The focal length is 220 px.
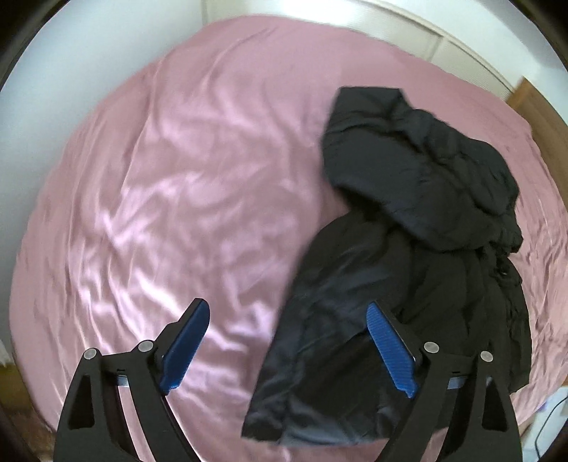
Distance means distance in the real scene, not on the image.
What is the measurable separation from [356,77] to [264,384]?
0.750 m

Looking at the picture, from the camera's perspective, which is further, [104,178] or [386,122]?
[386,122]

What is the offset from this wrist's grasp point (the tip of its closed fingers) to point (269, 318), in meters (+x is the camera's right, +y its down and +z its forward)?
(-0.019, 0.056, 0.116)

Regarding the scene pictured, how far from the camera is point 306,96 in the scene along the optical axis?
418mm

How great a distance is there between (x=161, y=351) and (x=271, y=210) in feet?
0.798

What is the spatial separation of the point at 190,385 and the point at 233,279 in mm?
141

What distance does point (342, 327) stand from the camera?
217mm

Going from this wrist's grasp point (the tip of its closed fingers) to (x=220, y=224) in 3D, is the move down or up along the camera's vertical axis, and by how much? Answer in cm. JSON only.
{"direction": "up", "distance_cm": 5.5}

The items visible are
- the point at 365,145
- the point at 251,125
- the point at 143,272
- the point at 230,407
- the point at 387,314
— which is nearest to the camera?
the point at 387,314

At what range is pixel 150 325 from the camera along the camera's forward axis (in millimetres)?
214

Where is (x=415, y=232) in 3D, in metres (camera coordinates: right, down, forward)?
(0.179, -0.012, 0.267)

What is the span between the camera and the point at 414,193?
0.838 ft

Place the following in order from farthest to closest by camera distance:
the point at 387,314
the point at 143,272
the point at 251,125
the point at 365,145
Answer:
the point at 251,125 → the point at 365,145 → the point at 143,272 → the point at 387,314

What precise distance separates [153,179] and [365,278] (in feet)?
1.020

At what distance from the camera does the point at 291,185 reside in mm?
317

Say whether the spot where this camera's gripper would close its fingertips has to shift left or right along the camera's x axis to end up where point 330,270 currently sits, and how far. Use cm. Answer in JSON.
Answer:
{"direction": "right", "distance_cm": 4.9}

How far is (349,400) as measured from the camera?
0.171 meters

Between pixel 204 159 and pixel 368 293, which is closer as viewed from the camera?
pixel 368 293

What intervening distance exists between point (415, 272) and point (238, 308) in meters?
0.239

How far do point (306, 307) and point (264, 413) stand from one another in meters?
0.133

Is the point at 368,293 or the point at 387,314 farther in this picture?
the point at 368,293

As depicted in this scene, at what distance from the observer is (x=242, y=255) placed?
0.868ft

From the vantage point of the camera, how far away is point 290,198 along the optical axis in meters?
0.307

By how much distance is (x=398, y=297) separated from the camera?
0.782 ft

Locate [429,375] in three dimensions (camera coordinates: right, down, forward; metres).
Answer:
(0.049, 0.046, 0.053)

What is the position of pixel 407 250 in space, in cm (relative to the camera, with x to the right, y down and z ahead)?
(16.3, 1.3, 26.5)

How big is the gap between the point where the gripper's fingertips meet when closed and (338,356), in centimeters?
12.7
